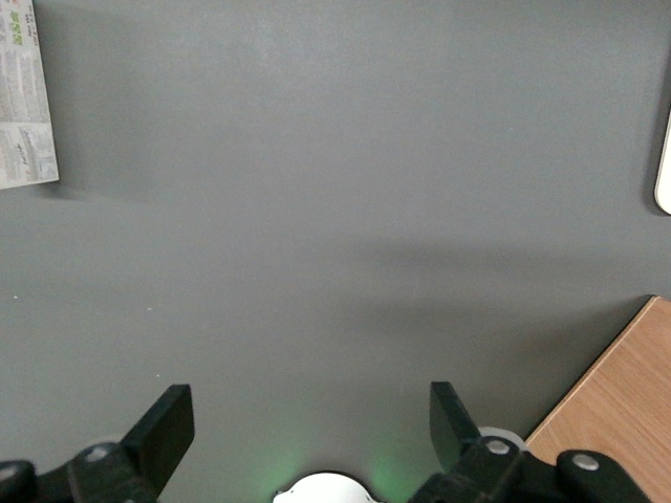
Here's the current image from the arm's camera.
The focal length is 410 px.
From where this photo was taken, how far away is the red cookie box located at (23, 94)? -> 19.0 inches
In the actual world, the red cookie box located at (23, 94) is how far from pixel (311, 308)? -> 17.3 inches
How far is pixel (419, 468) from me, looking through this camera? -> 25.2 inches
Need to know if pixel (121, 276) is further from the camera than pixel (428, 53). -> yes
